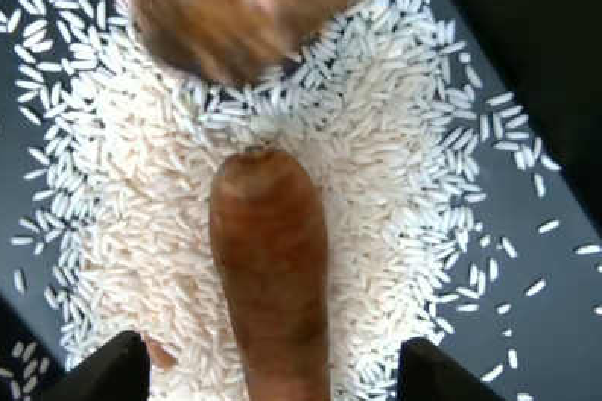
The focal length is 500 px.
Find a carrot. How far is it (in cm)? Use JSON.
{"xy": [268, 230], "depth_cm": 10.3}
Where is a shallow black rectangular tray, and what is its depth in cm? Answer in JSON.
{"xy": [558, 38], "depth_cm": 10.5}
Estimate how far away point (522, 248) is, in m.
0.134
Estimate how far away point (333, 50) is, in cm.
12.6
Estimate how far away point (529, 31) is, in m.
0.111
